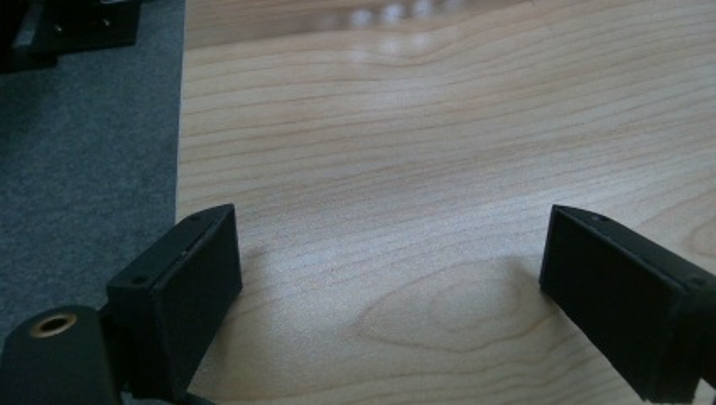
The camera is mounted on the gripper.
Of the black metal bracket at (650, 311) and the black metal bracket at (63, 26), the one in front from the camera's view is the black metal bracket at (650, 311).
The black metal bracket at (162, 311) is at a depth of 0.067 meters.
